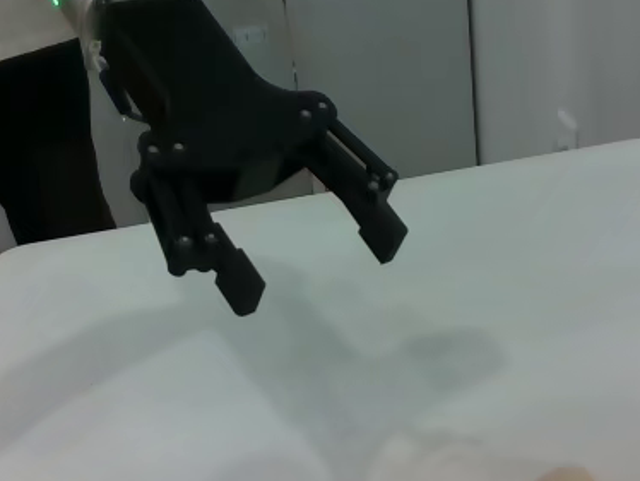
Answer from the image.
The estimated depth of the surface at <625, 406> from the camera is 57.6 centimetres.
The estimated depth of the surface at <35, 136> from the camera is 147.2 centimetres.
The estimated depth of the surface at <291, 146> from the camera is 45.9 centimetres.
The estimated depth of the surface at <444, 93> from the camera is 223.6 centimetres.
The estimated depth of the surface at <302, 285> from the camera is 72.8 centimetres.
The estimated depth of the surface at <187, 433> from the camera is 59.3 centimetres.
